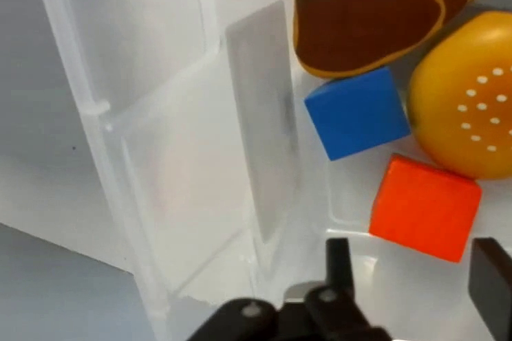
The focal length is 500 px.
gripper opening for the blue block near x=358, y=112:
37mm
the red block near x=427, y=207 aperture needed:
45mm
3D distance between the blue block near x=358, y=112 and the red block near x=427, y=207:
54mm
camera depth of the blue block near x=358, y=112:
208mm
